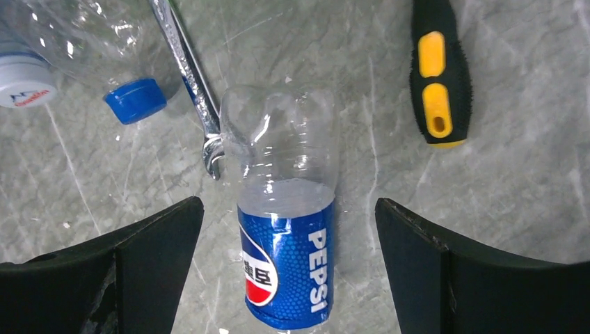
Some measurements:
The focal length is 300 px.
- For the Pepsi-labelled bottle seen at x=279, y=120, the stationary target, which direction must the blue cap seen at x=136, y=100 be moved horizontally in the image?
- right
- Will moving the gripper forward by 10 centimeters overshoot the Pepsi-labelled bottle seen at x=279, y=120 at the fingertips? (Y/N)
- Y
- Moving the wrench seen at x=168, y=24 horizontally to reach the Pepsi-labelled bottle seen at x=279, y=120: right or left?
- right
- The wrench seen at x=168, y=24 won't move. To reach it, does the Pepsi-labelled bottle seen at x=279, y=120 go up or down in the image?
- up
